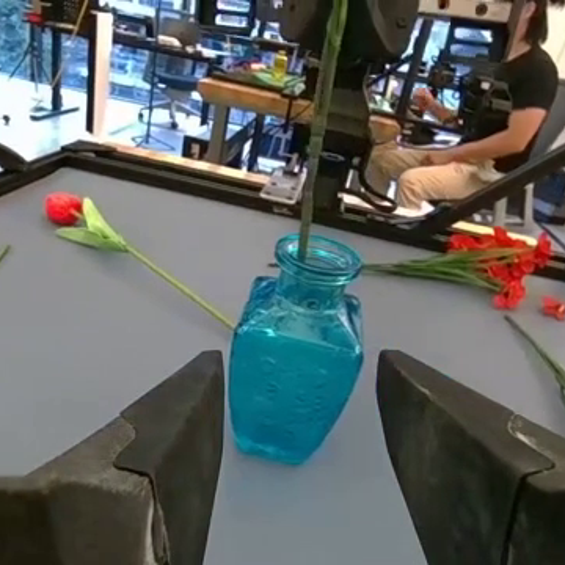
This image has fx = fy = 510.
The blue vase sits 14.9cm from the gripper's fingertips.
